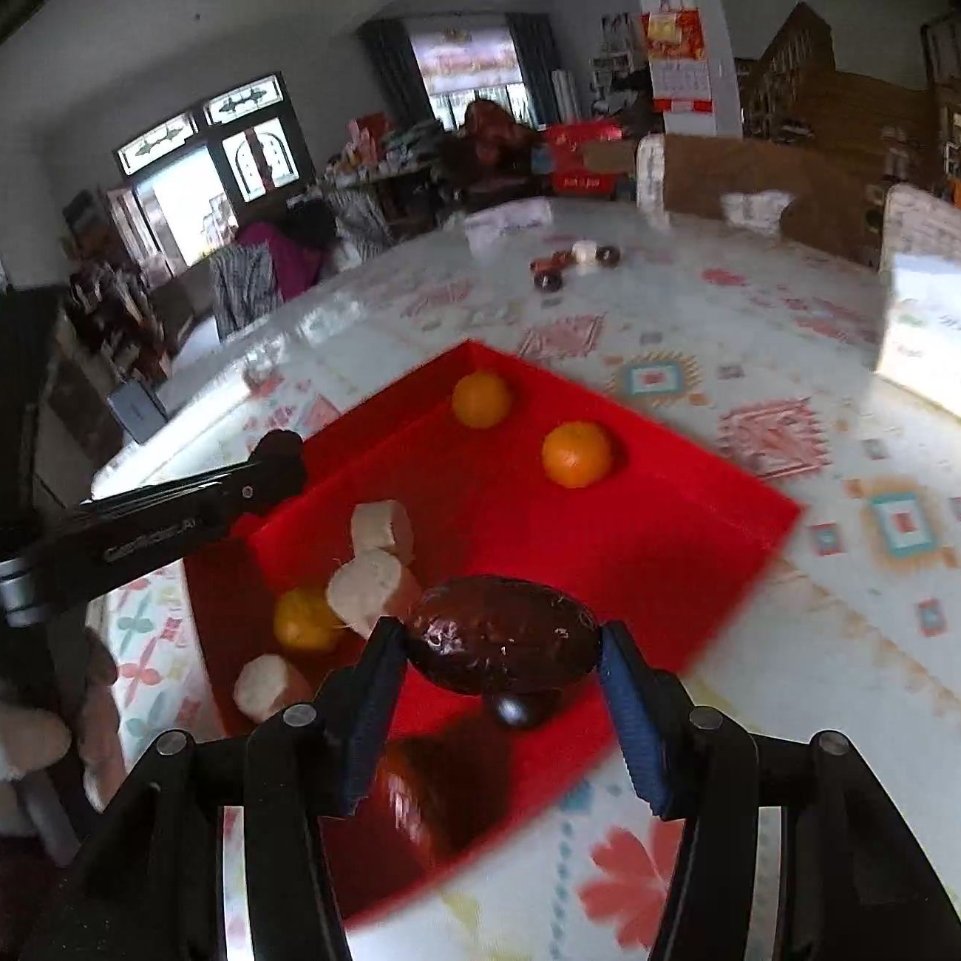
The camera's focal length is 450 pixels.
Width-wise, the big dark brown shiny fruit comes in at 3 centimetres.
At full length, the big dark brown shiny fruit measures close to 5 centimetres.
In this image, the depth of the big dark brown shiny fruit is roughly 10 centimetres.
